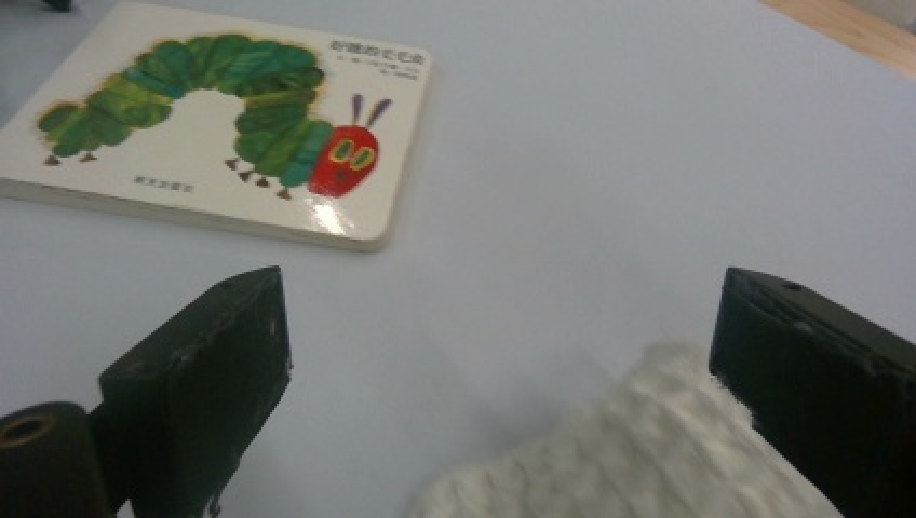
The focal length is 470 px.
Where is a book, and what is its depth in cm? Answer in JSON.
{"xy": [223, 119], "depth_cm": 22.0}
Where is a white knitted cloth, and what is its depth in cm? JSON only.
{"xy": [638, 458], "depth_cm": 16.6}
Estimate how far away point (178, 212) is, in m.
0.20
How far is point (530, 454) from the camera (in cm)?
16.6
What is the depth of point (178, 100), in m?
0.22
